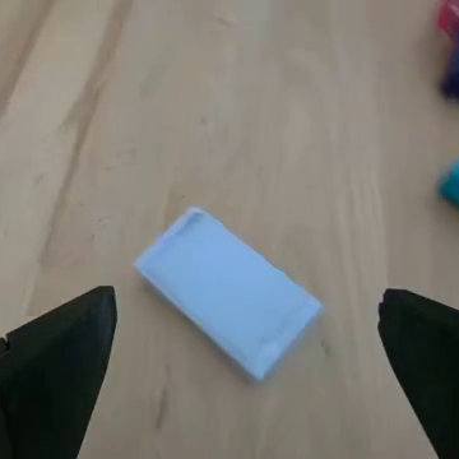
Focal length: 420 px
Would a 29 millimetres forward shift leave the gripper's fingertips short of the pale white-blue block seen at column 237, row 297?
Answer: Yes
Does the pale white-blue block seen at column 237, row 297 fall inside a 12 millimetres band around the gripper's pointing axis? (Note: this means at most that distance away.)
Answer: No
